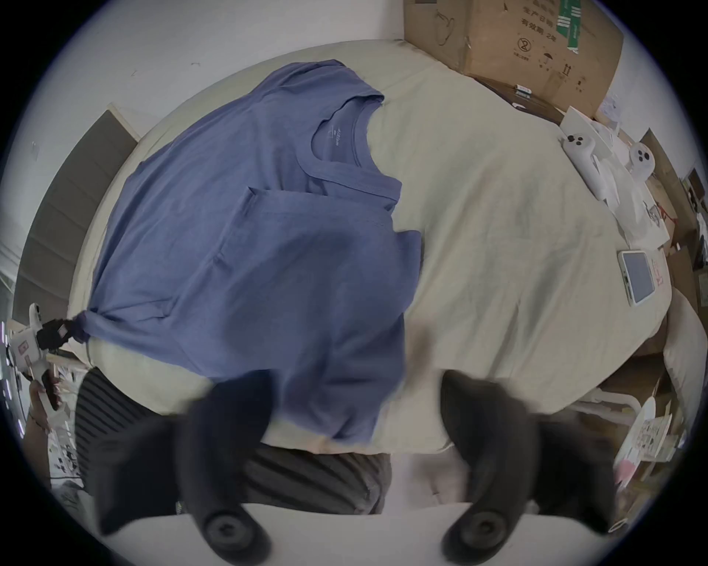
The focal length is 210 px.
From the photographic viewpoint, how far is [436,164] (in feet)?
0.55

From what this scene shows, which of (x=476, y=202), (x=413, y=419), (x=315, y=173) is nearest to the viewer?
(x=413, y=419)

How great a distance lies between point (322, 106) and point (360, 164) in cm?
15.3

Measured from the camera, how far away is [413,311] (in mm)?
134

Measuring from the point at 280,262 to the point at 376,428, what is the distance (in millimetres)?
167

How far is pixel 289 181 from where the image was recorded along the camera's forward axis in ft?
0.60

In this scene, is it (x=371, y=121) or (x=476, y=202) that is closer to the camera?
(x=476, y=202)

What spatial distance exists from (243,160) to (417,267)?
23.4 centimetres

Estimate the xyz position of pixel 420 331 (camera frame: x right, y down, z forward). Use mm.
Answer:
(43, 32, 129)

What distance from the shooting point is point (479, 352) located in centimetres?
12.0

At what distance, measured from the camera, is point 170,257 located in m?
0.18

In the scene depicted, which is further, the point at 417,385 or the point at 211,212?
the point at 211,212

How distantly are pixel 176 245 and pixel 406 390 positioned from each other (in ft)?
0.87

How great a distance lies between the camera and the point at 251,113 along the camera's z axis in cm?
25.1

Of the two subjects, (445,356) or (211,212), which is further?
(211,212)

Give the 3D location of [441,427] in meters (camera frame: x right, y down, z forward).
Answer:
(0.060, 0.097, 0.112)

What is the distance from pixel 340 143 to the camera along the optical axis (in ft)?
0.62

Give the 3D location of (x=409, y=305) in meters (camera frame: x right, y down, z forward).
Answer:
(0.036, 0.014, 0.132)

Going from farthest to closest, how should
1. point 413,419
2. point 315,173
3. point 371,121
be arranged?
point 371,121 → point 315,173 → point 413,419

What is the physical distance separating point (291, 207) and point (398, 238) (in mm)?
129

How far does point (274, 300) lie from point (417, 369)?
0.14 metres

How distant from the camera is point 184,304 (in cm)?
19.8

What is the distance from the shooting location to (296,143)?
7.82 inches
